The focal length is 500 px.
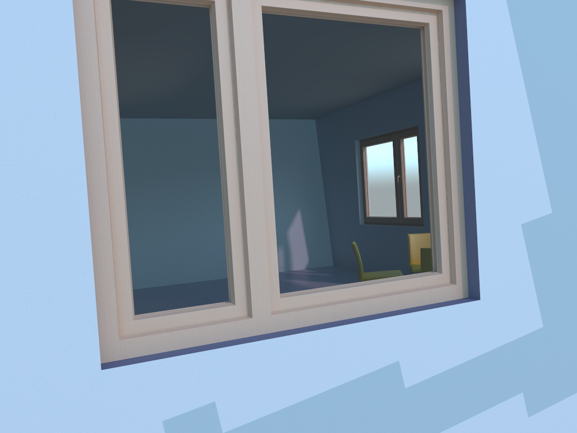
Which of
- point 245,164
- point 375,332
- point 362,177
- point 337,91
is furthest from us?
point 362,177

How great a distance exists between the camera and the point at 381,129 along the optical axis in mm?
6844

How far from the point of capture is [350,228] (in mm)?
7789

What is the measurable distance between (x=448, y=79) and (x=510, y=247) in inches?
29.8

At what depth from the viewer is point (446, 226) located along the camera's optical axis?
2.11m

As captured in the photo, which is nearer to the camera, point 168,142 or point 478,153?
point 478,153

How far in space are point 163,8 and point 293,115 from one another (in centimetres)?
482

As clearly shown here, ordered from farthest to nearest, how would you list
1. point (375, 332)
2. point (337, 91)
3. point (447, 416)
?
point (337, 91), point (447, 416), point (375, 332)

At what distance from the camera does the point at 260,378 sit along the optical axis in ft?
5.49

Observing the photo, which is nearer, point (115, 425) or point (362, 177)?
point (115, 425)

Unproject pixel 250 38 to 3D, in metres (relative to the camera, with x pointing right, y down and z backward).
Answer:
(-0.13, -0.61, -1.72)

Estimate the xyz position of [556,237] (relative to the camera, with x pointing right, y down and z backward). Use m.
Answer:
(1.21, 0.09, -2.25)

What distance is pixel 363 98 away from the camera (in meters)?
6.97

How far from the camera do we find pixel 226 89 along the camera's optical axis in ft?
5.62

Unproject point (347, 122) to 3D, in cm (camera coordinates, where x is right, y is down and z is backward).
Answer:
(90, -144, -765)

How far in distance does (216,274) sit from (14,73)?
21.2 feet

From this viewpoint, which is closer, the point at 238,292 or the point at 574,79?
the point at 238,292

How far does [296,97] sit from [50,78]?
5.40 meters

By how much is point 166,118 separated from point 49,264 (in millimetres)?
6489

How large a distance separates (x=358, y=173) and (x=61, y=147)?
634cm

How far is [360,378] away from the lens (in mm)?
1834

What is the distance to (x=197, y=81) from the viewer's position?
5401 millimetres

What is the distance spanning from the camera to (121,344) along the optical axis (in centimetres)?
156
